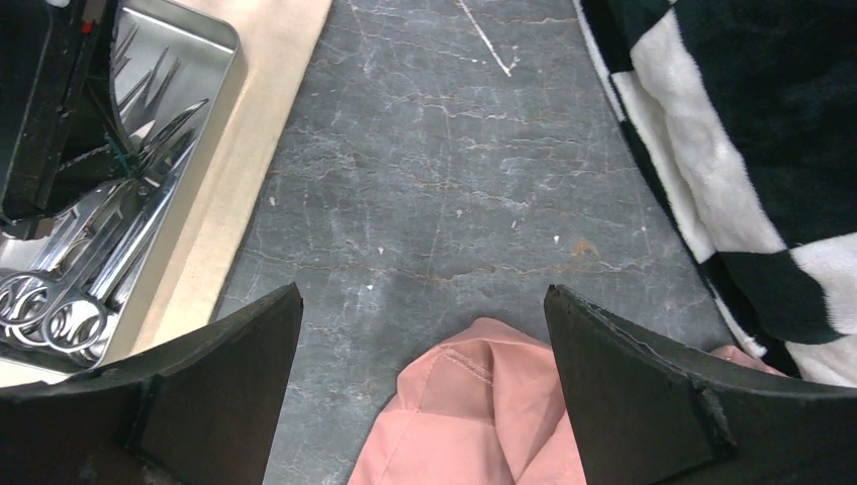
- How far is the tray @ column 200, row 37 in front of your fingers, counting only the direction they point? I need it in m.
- Approximately 0.184m.
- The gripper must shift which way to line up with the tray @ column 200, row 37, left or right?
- Left.
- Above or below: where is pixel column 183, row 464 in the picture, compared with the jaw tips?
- Below.
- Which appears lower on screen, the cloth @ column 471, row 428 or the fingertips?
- The cloth @ column 471, row 428.
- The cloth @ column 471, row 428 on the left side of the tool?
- No.
